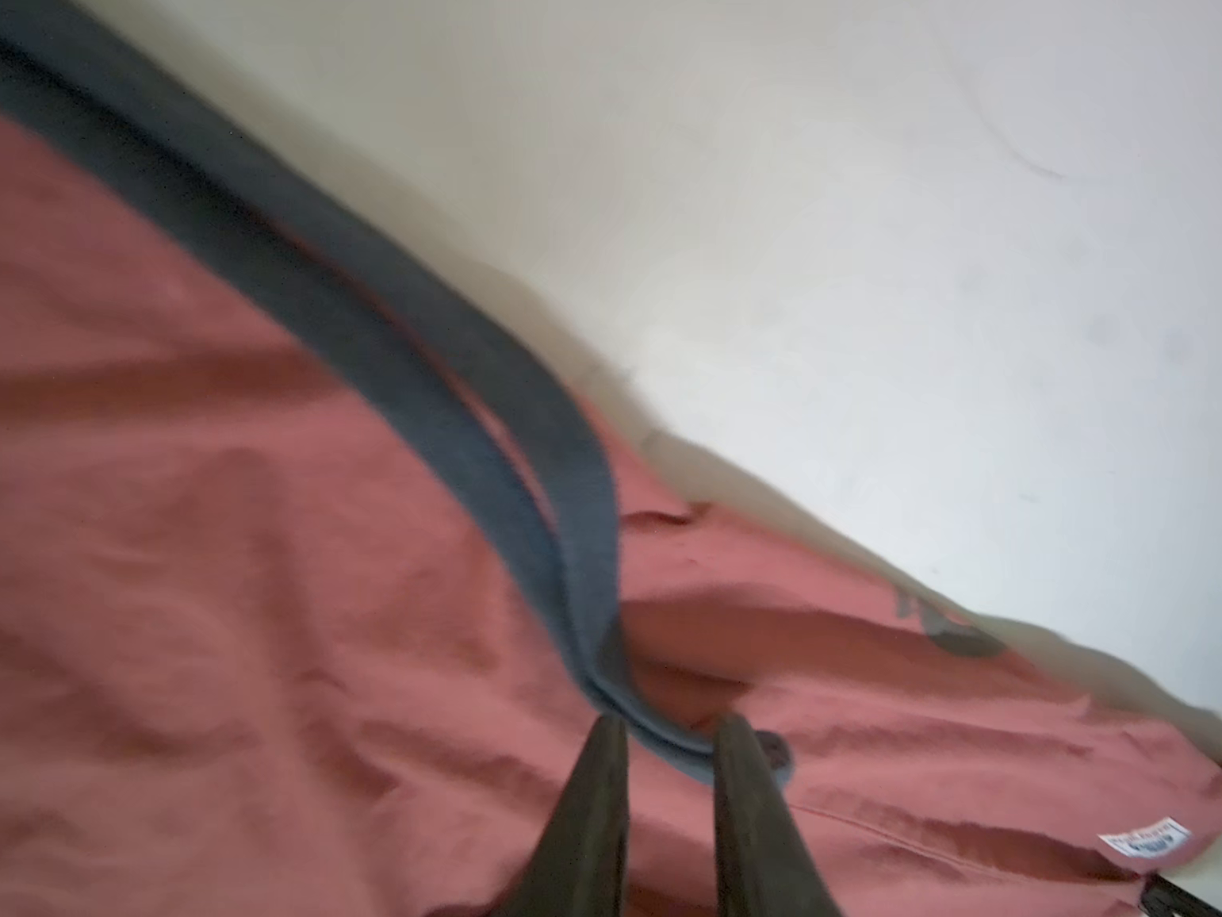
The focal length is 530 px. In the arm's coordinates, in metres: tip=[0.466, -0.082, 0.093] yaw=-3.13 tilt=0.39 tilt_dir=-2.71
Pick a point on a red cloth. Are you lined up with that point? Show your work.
Red cloth: pixel (249, 708)
Where the gripper would land: (597, 569)
Offset right in the image ~ -0.093 m
Offset up in the image ~ -0.030 m
Image right, in the arm's axes = (cos(yaw), sin(yaw)) = (cos(-3.13), sin(-3.13)) = (-1.000, -0.012)
Image up, in the arm's axes = (-sin(yaw), cos(yaw)) = (0.012, -1.000)
Move = offset right * image right + offset up * image up = -0.093 * (-1.000, -0.012) + (-0.030) * (0.012, -1.000) = (0.093, 0.031) m
Goal = tip + move = (0.466, -0.082) + (0.093, 0.031) = (0.559, -0.051) m
Distance to move = sqrt(0.093**2 + 0.031**2) = 0.098 m
Lined up (within 0.02 m)? 0.098 >= 0.02, so no
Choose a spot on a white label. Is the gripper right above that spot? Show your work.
White label: pixel (1147, 844)
Where the gripper would land: (597, 569)
Offset right in the image ~ 0.322 m
Offset up in the image ~ -0.239 m
Image right, in the arm's axes = (cos(yaw), sin(yaw)) = (cos(-3.13), sin(-3.13)) = (-1.000, -0.012)
Image up, in the arm's axes = (-sin(yaw), cos(yaw)) = (0.012, -1.000)
Move = offset right * image right + offset up * image up = 0.322 * (-1.000, -0.012) + (-0.239) * (0.012, -1.000) = (-0.325, 0.235) m
Goal = tip + move = (0.466, -0.082) + (-0.325, 0.235) = (0.141, 0.153) m
Distance to move = sqrt((-0.325)**2 + 0.235**2) = 0.401 m
Lined up (within 0.02 m)? 0.401 >= 0.02, so no
